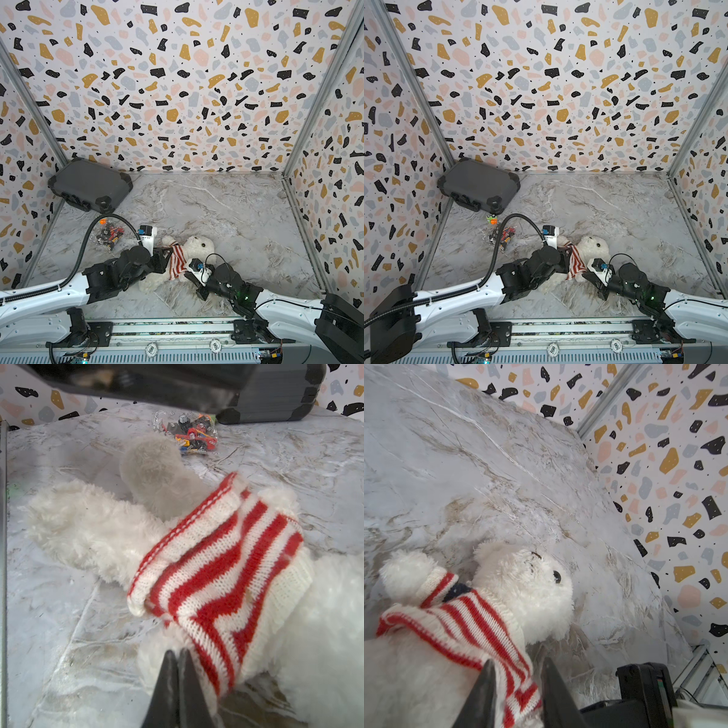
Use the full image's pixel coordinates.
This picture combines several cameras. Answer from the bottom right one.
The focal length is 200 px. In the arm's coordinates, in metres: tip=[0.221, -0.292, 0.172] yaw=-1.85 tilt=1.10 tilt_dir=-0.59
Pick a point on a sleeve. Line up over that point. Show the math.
Sleeve: at (436, 590)
Where the gripper would land: (471, 679)
Error right in the picture: about -0.026 m
Error up in the picture: about 0.069 m
Picture right, in the arm's axes = (cos(yaw), sin(yaw)) = (cos(-1.85), sin(-1.85)) = (-0.276, -0.961)
Picture up, in the arm's axes = (-sin(yaw), cos(yaw)) = (0.961, -0.276)
Move = error right * picture right + error up * picture up = -0.026 * (-0.276, -0.961) + 0.069 * (0.961, -0.276) = (0.073, 0.006) m
Target = tip + move = (0.221, -0.292) + (0.073, 0.006) = (0.294, -0.286) m
Distance to move = sqrt(0.073^2 + 0.006^2) = 0.073 m
Lined up before moving (within 0.02 m)? 0.073 >= 0.02, so no
